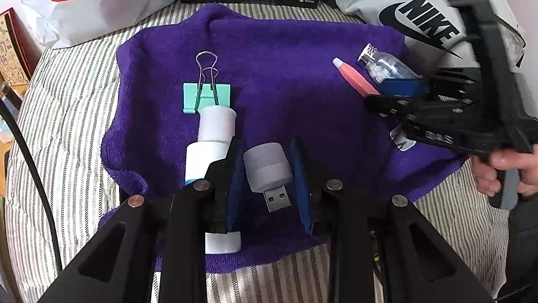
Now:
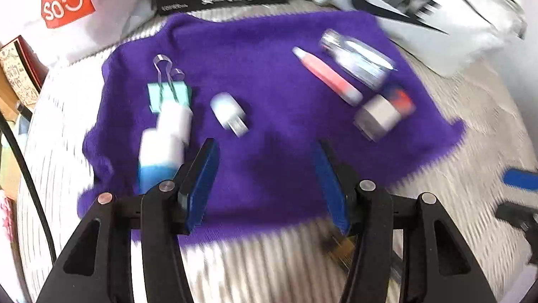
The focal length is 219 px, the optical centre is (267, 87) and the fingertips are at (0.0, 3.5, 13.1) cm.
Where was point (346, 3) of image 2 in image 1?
[373, 17]
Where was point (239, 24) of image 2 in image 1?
[282, 24]
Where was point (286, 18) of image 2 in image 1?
[326, 25]
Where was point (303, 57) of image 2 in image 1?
[340, 67]
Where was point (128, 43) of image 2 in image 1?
[150, 29]
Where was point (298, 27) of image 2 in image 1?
[334, 36]
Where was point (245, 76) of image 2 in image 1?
[284, 80]
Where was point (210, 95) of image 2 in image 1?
[250, 98]
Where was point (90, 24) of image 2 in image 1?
[106, 1]
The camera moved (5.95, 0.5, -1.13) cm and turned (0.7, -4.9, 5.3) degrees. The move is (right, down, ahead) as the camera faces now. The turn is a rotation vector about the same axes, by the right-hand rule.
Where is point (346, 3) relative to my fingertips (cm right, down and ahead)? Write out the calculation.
In image 1: (373, 17)
Lens distortion: too large to triangulate
Estimated depth ≈ 27.9 cm
Right of the camera ≈ 11.2 cm
Down from the camera ≈ -11.8 cm
Offset = (right, down, depth) - fingertips = (11.2, -11.8, 27.9) - (0.0, 3.5, 13.1) = (11.2, -15.3, 14.8) cm
Between the fingers? no
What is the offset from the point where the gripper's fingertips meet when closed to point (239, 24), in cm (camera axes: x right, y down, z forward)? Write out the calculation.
In image 1: (282, 24)
Lens distortion: small
Corrected for the turn = (282, 24) rotated by (-0.7, 4.9, -5.3) degrees = (295, 24)
Parallax in x = 295 - 239 = 56 px
Pixels from centre = 295 - 267 = 28 px
Depth = (focal length · move right - pixels from centre · move ahead) / parallax = (219 · 5.95 - 28 · (-1.13)) / 56 = (1303.05 - (-31.64)) / 56 = 1334.69 / 56 = 23.8 cm
Right of the camera ≈ -3.1 cm
Down from the camera ≈ -7.1 cm
Offset = (right, down, depth) - fingertips = (-3.1, -7.1, 23.8) - (0.0, 3.5, 13.1) = (-3.1, -10.6, 10.7) cm
Between the fingers? no
